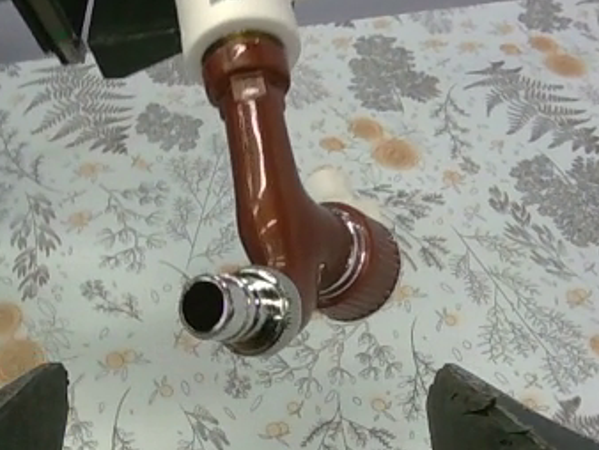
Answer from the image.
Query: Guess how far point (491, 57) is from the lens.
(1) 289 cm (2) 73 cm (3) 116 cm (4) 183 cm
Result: (2)
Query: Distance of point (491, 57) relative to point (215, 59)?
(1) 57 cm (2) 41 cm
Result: (1)
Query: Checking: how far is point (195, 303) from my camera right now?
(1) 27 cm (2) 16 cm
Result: (2)
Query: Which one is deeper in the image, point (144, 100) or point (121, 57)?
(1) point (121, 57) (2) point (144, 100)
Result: (2)
